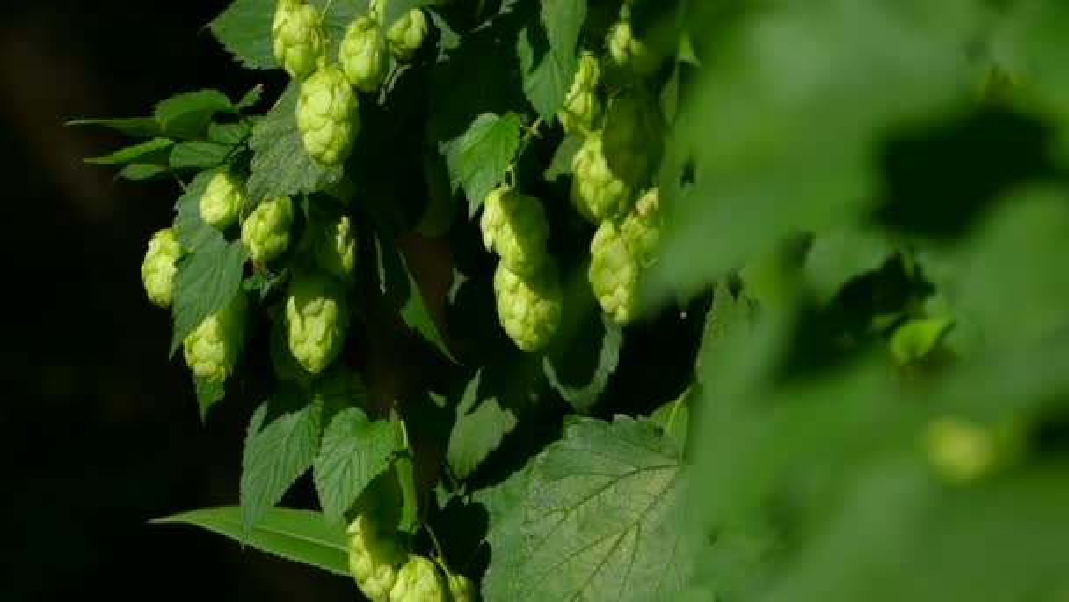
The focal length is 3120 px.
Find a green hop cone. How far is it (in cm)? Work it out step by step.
Pixel: (614, 273)
Edge pixels: (605, 222), (623, 324)
Size in pixels = sqrt((623 - 605)^2 + (324 - 222)^2) = 104 px
Real size: about 3.1 cm
Depth = focal length * real size / size in pixels = 3120 * 3.1 / 104 = 93.0 cm
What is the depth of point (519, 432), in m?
1.070
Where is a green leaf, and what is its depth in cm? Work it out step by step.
Pixel: (278, 534)
Edge pixels: (152, 520), (347, 550)
Size in pixels = sqrt((347 - 152)^2 + (550 - 520)^2) = 197 px
Real size: about 7.4 cm
Depth = focal length * real size / size in pixels = 3120 * 7.4 / 197 = 117.2 cm
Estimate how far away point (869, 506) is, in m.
0.553
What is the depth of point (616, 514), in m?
0.994
